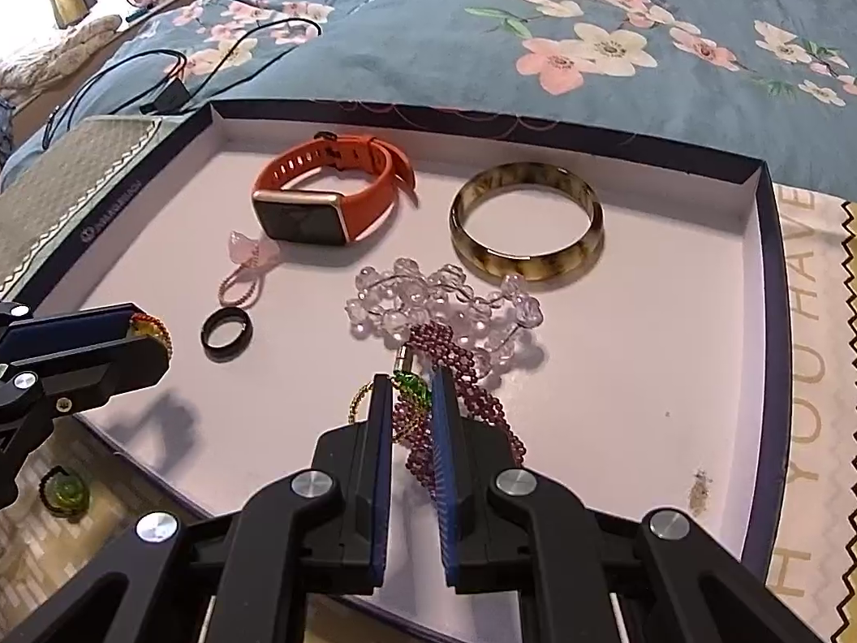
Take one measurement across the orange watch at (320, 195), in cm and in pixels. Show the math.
True span ~ 7.0 cm
Endpoints: (264, 231), (397, 147)
Span in the image = sqrt((397 - 264)**2 + (231 - 147)**2) = 157 px
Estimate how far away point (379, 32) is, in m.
0.483
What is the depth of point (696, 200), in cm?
18.1
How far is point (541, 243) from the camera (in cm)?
19.0
